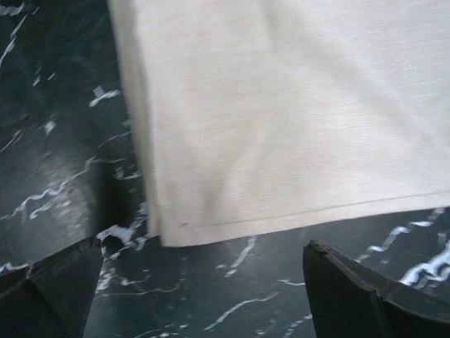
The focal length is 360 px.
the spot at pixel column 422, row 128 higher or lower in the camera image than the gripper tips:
higher
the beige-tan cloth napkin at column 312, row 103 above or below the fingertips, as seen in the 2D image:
above
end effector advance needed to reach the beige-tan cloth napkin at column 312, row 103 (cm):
11
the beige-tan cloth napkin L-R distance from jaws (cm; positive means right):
+7
